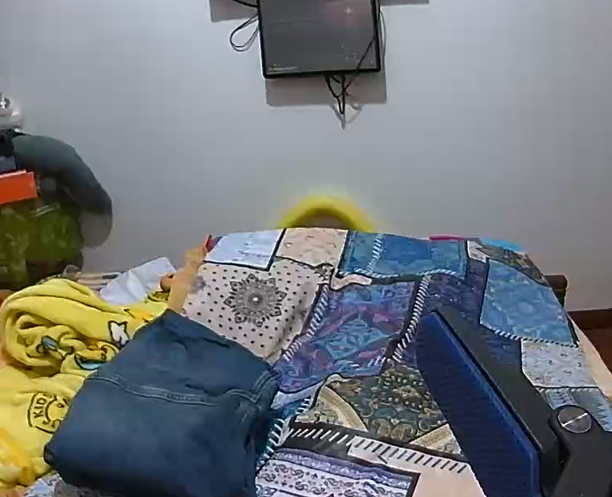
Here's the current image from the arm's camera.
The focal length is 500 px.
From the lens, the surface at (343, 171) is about 172 cm away.
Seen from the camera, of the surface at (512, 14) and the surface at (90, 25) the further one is the surface at (90, 25).
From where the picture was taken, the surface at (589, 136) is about 153 cm away.
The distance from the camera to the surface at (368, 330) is 80 cm.
